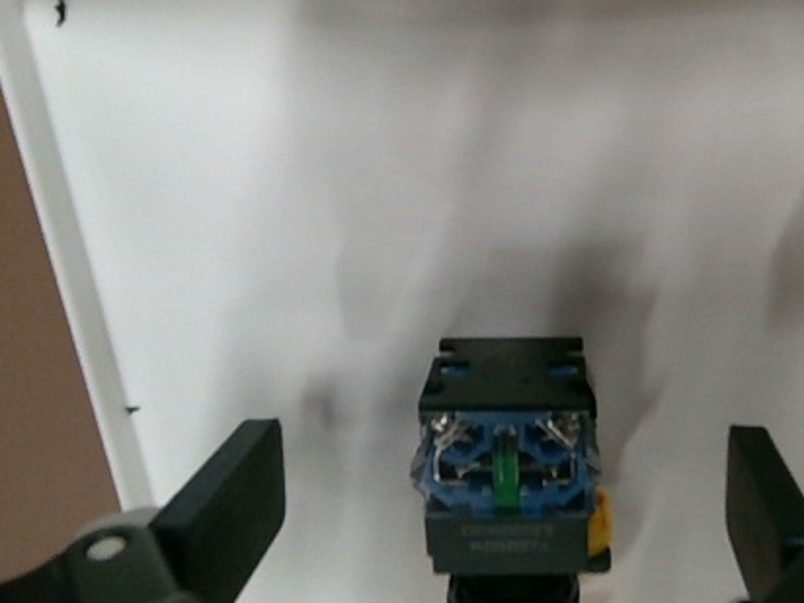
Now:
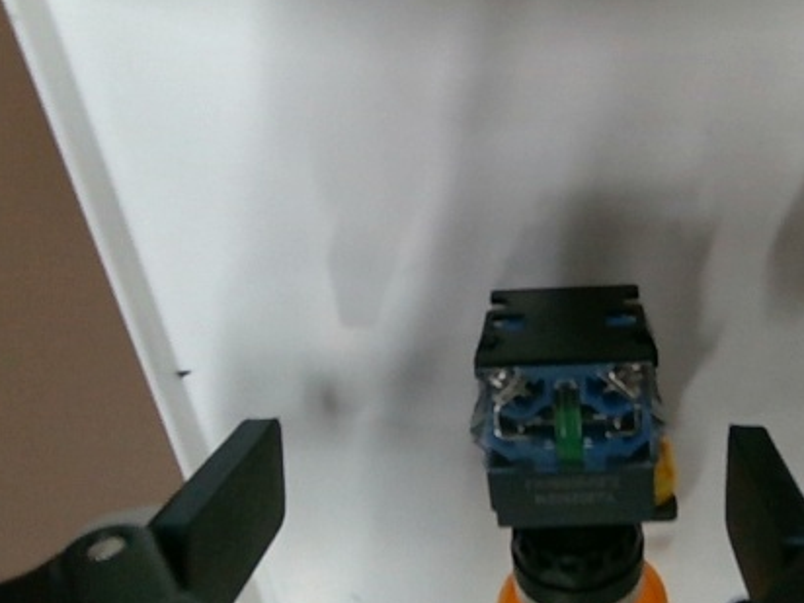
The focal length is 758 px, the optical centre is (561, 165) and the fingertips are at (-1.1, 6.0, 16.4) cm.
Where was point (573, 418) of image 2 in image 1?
[511, 465]
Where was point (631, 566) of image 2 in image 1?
out of view
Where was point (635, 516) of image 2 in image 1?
[569, 566]
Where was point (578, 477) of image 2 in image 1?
[514, 524]
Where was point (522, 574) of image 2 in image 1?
out of view
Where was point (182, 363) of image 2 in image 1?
[132, 400]
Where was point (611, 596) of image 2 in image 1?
out of view
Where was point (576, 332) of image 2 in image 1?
[518, 381]
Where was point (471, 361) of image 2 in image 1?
[417, 405]
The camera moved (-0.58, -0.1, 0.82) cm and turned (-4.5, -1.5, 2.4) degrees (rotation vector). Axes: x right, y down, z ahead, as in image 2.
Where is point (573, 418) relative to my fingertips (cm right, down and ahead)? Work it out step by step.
In image 1: (511, 465)
Lens distortion: small
With the camera's turn undone = (511, 465) rotated by (4.5, 1.5, -2.4) degrees = (543, 399)
Shift in x = 543 - 573 = -30 px
Pixels from centre = 543 - 561 = -18 px
Depth = (focal length * move right - pixels from centre * move ahead) / shift = (758 * (-0.58) - (-18) * 0.82) / (-30) = (-439.64 - (-14.76)) / (-30) = -424.88 / (-30) = 14.2 cm
Right of the camera = (x - centre x) * depth / focal length = (573 - 561) * 14.2 / 758 = 0.2 cm
Down from the camera = (y - centre y) * depth / focal length = (418 - 165) * 14.2 / 758 = 4.7 cm
Offset = (right, down, depth) - fingertips = (0.2, 4.7, 14.2) - (-1.1, 6.0, 16.4) = (1.3, -1.3, -2.2) cm
Would the fingertips close on that exact spot? maybe
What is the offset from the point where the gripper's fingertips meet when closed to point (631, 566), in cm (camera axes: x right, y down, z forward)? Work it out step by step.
In image 1: out of view, so can't triangulate
Depth by eye: about 15.8 cm
Right of the camera = (x - centre x) * depth / focal length = (631 - 561) * 15.8 / 758 = 1.5 cm
Down from the camera = (y - centre y) * depth / focal length = (566 - 165) * 15.8 / 758 = 8.4 cm
Offset = (right, down, depth) - fingertips = (1.5, 8.4, 15.8) - (-1.1, 6.0, 16.4) = (2.6, 2.4, -0.6) cm
Would the fingertips close on that exact spot? no
